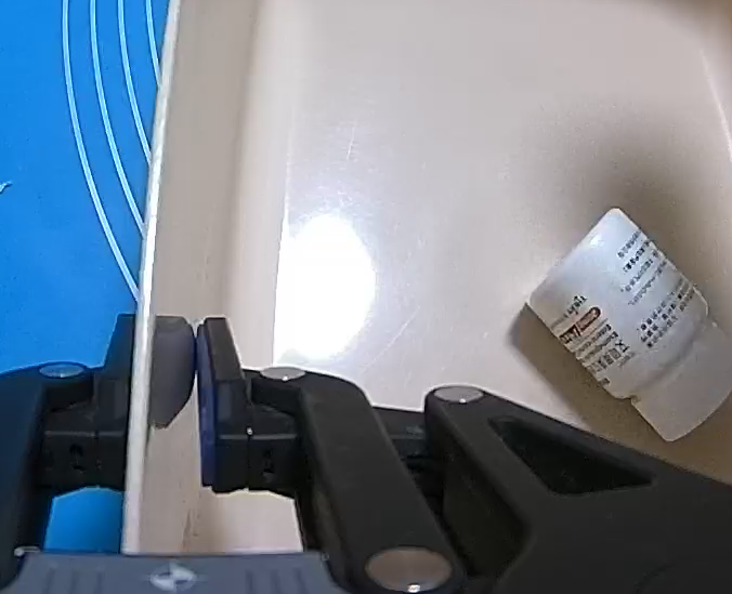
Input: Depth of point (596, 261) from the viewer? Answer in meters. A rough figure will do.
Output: The depth is 0.21 meters.
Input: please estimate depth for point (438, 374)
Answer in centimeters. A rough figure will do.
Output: I'd estimate 23 centimeters.
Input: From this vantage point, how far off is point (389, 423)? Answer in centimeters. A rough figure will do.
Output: The camera is 10 centimeters from point (389, 423).
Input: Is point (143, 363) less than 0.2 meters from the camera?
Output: yep
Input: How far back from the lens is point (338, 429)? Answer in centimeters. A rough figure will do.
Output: 9 centimeters from the camera.
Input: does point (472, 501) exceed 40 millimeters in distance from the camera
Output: yep
